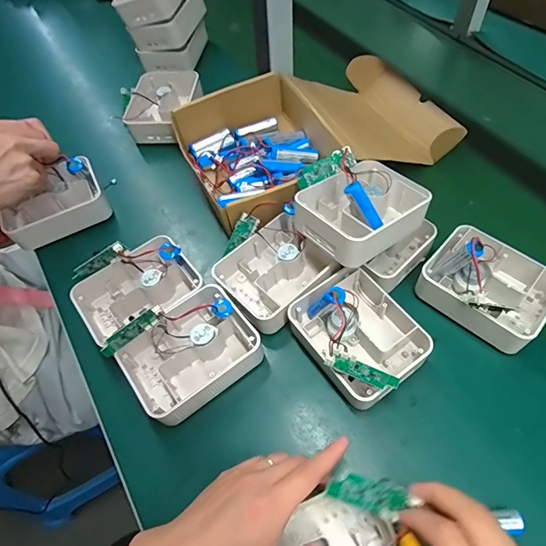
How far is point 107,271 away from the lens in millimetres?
475

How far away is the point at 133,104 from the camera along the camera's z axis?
0.641 metres

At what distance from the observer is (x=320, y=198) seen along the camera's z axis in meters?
0.447

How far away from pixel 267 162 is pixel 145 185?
0.190 metres

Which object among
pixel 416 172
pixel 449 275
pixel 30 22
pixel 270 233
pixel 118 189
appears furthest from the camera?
pixel 30 22

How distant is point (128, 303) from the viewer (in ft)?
1.497

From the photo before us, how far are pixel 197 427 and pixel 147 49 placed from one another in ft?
2.082

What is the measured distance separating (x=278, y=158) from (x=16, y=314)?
1.593ft

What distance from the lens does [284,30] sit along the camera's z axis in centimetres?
56.0

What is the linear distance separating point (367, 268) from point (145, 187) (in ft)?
1.184

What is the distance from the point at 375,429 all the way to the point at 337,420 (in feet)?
0.125

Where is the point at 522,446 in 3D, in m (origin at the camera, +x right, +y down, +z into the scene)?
(0.236, 0.164, 0.355)

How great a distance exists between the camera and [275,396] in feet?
1.351

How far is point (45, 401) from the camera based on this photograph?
630 mm

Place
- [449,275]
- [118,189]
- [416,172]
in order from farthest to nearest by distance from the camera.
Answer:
[118,189]
[416,172]
[449,275]

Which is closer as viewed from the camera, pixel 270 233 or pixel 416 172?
pixel 270 233

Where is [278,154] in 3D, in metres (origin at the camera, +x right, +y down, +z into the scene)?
(0.009, -0.165, 0.565)

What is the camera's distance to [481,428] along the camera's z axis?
0.369 meters

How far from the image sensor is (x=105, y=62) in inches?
46.09

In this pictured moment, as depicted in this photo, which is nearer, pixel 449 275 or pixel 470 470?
pixel 470 470

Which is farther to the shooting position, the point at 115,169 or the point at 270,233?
the point at 115,169

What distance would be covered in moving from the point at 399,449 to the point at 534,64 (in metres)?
0.843

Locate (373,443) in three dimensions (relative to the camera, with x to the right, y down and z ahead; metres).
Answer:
(0.098, 0.165, 0.372)
